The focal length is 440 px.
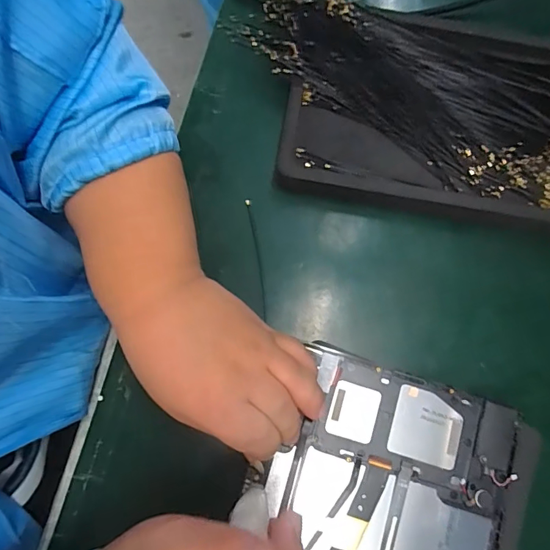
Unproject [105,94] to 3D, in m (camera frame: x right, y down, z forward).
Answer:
(-0.085, -0.090, 0.231)

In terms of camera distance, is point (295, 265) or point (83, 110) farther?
point (295, 265)

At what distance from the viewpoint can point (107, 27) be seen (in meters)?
0.231

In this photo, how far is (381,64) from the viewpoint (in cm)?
33.6

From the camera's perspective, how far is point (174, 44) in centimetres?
138.7

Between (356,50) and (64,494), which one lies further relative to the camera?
(356,50)

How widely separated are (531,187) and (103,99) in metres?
0.285

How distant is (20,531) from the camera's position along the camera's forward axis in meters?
0.246

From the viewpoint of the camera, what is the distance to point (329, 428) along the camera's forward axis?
0.258 meters

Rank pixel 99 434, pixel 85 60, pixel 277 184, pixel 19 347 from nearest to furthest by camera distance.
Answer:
pixel 85 60
pixel 19 347
pixel 99 434
pixel 277 184

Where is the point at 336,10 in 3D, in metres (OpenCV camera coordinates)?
(0.047, -0.199, 0.345)

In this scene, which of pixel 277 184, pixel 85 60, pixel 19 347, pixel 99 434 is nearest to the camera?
pixel 85 60

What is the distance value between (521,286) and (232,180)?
22.0cm

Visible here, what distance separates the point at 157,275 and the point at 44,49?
0.111 metres

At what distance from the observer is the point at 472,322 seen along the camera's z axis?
299 millimetres

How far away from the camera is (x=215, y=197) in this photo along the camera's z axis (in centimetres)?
33.0

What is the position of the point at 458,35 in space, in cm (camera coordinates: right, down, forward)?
(14.4, -18.7, 35.2)

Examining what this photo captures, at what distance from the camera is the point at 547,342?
29.4 centimetres

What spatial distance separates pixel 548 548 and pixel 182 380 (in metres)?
0.254

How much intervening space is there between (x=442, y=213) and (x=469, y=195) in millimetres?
26

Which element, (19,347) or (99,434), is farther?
(99,434)

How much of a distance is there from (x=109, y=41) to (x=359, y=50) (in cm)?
18.7

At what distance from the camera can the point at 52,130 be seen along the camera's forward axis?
229 mm
